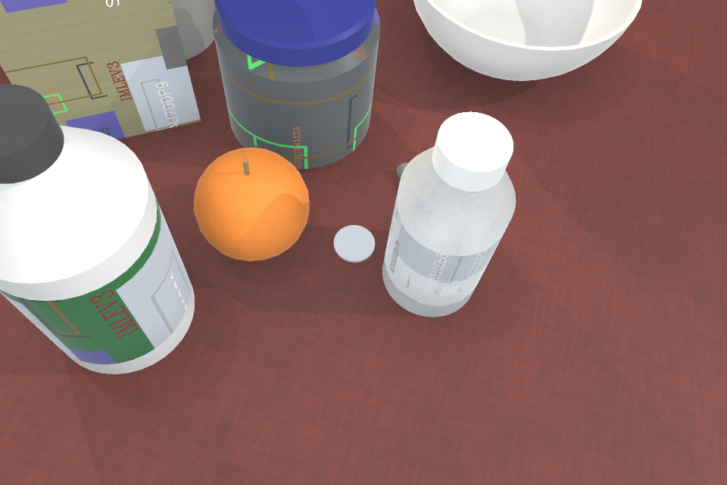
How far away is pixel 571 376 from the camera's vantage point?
0.310 m

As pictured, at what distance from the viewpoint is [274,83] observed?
298 millimetres

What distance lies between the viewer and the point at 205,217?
0.969 ft

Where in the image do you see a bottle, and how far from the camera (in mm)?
[450, 215], 247 mm

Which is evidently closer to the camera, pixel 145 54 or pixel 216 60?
pixel 145 54

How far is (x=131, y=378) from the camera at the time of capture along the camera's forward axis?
0.966 feet

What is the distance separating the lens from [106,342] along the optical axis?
0.853 feet

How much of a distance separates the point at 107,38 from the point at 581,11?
0.313 metres

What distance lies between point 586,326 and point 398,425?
11.6cm

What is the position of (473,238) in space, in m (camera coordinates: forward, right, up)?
(0.252, 0.046, 0.002)

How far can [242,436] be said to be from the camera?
0.933ft

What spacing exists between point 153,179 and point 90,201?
15.0cm

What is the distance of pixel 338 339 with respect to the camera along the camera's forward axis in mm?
312

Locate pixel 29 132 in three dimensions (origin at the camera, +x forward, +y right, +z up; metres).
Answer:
(0.185, -0.103, 0.034)

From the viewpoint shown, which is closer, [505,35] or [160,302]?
[160,302]

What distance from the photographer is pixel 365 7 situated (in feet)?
0.974
